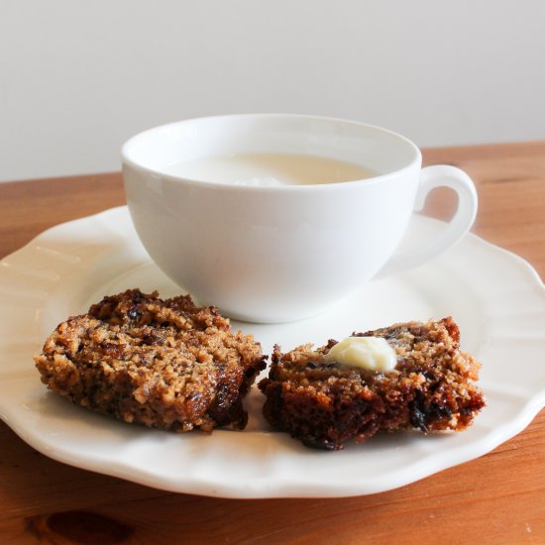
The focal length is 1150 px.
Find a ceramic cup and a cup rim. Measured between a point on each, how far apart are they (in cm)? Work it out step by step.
Ceramic cup: at (282, 221), depth ~ 36.0 cm
Cup rim: at (275, 187), depth ~ 35.5 cm
Difference across the image ~ 1.0 cm
Depth difference = 36.0 - 35.5 = 0.5 cm
Distance = sqrt(difference across the image**2 + depth difference**2) = sqrt(1.0**2 + 0.5**2) = 1.1 cm
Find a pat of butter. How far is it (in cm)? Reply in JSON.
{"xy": [364, 354], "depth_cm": 32.7}
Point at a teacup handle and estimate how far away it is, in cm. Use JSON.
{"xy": [453, 226], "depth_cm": 41.0}
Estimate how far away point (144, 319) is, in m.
0.357
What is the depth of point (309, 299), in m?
0.385
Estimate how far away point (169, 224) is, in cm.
37.3
